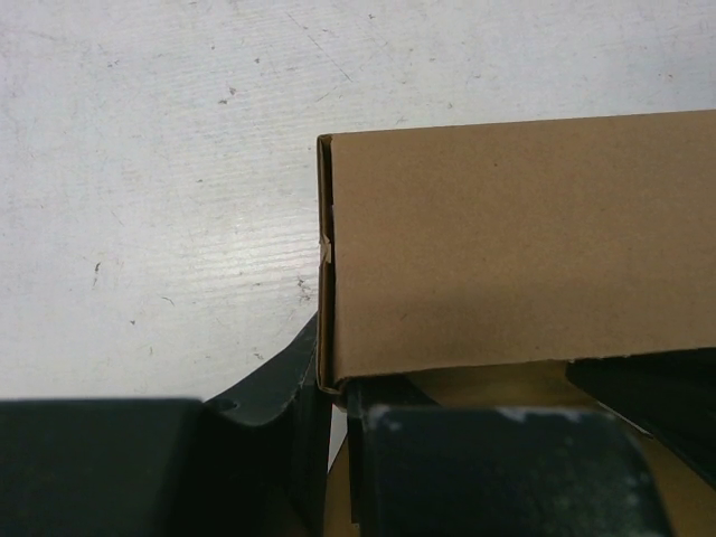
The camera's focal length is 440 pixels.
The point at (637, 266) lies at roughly 9.1 cm from the camera.
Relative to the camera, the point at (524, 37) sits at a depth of 21.2 cm.
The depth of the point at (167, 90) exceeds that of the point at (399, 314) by 12.3 cm.
